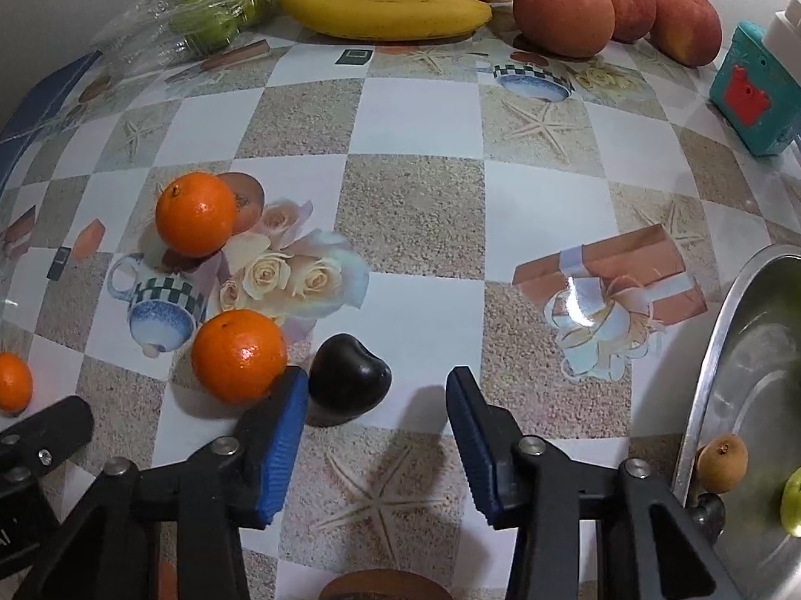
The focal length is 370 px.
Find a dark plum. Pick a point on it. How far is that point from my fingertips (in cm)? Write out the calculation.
Where the fingertips would meet: at (376, 382), depth ≈ 12.9 cm
Dark plum: at (350, 378), depth ≈ 11.8 cm
Ahead = object depth − fingertip depth = 11.8 − 12.9 = -1.1 cm
Right of the fingertips ≈ -0.9 cm
Down from the fingertips ≈ -0.5 cm
Total distance = √(ahead² + right² + down²) = √((-1.1)² + (-0.9)² + (-0.5)²) = 1.5 cm
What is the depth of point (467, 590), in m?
0.099
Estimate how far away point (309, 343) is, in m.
0.145
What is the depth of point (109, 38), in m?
0.231
